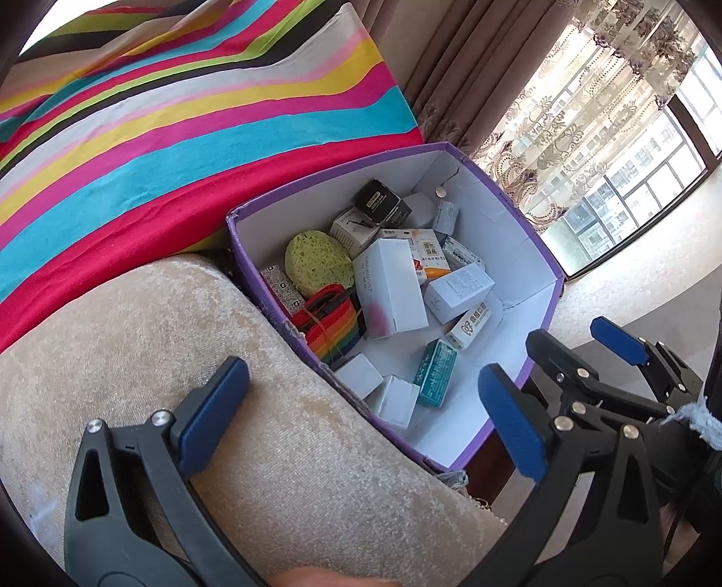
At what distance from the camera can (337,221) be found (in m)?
0.289

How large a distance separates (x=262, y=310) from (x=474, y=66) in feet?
3.099

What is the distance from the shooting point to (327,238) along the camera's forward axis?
29.1 centimetres

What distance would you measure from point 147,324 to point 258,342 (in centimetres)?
5.2

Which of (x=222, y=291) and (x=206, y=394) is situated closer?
(x=206, y=394)

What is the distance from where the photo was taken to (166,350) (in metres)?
0.085

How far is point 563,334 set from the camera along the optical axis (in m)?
0.825

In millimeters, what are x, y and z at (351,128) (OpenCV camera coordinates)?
(-16, -174, 280)

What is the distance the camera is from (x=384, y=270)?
0.244 metres

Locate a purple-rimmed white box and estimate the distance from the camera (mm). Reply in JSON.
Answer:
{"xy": [536, 244], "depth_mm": 311}

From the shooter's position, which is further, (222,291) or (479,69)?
(479,69)

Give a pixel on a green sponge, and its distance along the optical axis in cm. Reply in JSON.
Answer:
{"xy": [317, 262], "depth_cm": 27.1}

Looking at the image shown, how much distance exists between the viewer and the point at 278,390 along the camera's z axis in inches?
4.01

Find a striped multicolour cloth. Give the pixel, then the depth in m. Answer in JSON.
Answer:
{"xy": [180, 112], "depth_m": 0.211}

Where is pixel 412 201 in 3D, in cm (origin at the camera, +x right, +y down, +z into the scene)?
(6.6, -11.2, 37.3)

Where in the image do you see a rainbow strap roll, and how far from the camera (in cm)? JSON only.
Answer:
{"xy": [331, 332], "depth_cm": 23.1}

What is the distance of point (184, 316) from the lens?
10.3 centimetres

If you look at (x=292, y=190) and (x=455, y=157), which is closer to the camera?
(x=292, y=190)

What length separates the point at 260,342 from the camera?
0.387 ft

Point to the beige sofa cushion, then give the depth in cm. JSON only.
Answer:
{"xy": [158, 339], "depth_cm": 8.7}

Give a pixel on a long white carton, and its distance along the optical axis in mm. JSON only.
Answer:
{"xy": [390, 289], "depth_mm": 241}

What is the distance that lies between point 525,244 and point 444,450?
0.277 metres

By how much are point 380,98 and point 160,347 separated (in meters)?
0.367
